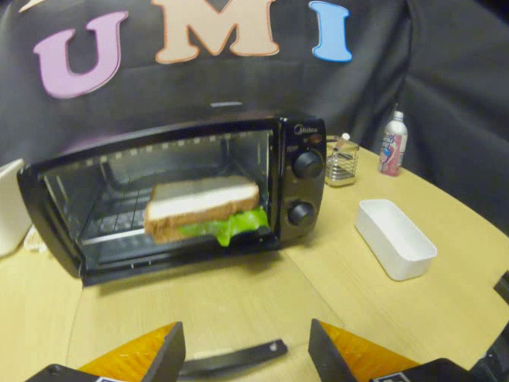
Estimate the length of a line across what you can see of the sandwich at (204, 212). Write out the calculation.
Actual span ≈ 11.7 cm
Edges: (144, 218), (261, 208)
Span in the image = √((261 - 144)² + (218 - 208)²) = 117 px
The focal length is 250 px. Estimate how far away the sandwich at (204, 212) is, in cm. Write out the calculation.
Distance from the camera = focal length · actual span / span in the image = 250 · 11.7 / 117 = 25.0 cm
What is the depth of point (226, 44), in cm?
50.1
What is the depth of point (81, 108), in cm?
49.1
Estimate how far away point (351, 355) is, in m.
0.09
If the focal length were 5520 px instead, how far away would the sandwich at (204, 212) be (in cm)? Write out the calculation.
Distance from the camera = focal length · actual span / span in the image = 5520 · 11.7 / 117 = 552.0 cm
